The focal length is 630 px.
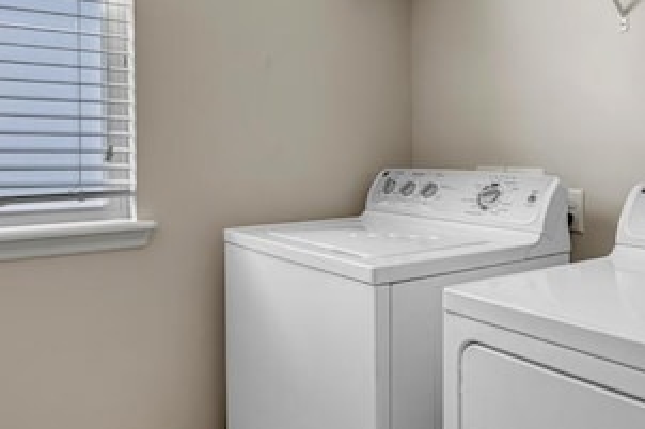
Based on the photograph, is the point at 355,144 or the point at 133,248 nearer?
the point at 133,248

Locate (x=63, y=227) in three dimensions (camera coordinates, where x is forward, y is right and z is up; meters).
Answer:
(1.64, -0.68, -0.03)

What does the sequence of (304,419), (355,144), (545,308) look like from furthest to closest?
1. (355,144)
2. (304,419)
3. (545,308)

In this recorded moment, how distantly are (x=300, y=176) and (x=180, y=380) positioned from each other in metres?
0.72

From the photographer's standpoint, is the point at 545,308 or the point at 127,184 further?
the point at 127,184

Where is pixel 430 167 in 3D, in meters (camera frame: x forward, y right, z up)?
(2.22, 0.38, 0.17)

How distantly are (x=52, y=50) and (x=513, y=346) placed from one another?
4.37 feet

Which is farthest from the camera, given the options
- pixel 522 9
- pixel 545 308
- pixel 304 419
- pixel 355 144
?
pixel 355 144

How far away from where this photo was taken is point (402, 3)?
7.29 ft

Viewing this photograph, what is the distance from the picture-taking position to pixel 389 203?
2.05 meters

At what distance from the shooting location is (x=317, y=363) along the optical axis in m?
1.48

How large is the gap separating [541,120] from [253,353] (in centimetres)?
105

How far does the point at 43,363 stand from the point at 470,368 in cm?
114

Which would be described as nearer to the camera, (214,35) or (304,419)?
(304,419)

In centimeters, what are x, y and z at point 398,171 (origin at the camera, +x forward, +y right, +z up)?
(211, 25, 15)

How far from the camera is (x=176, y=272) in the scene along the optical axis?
1.84 m

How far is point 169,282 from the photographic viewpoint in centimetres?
184

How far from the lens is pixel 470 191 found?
1.81m

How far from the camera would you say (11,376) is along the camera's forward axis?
1.63m

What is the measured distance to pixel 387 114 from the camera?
223 centimetres

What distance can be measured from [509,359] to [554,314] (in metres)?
0.11

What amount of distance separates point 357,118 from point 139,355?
103cm

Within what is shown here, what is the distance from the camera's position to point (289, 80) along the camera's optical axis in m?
1.99
